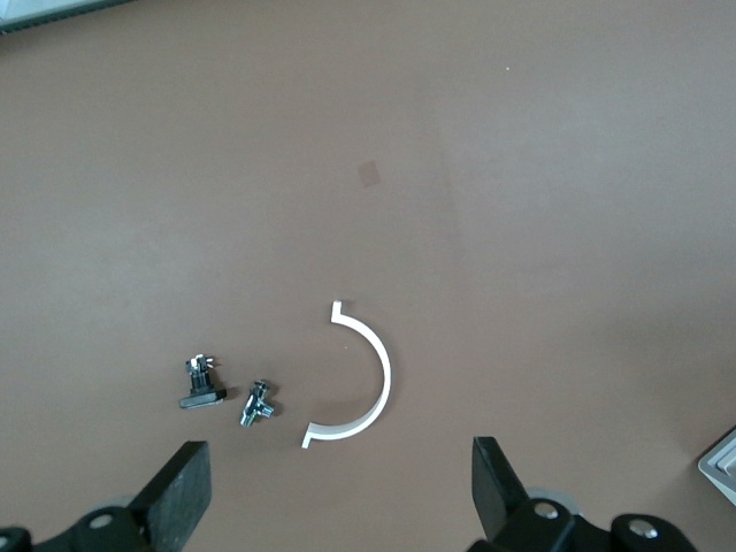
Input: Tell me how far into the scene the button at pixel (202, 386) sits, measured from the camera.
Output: Approx. 57.6 cm.
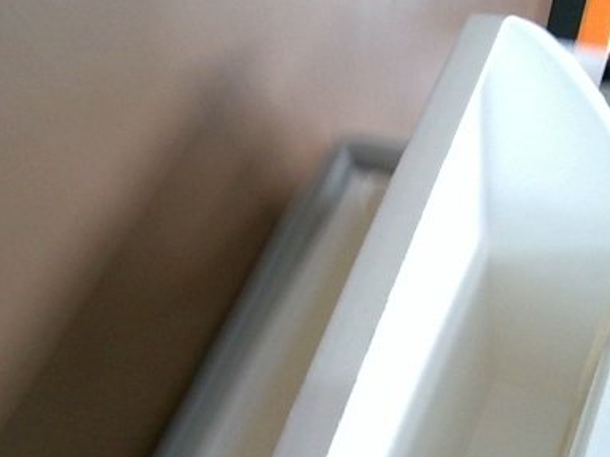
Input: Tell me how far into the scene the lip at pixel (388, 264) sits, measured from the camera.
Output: Approx. 14.4 cm.
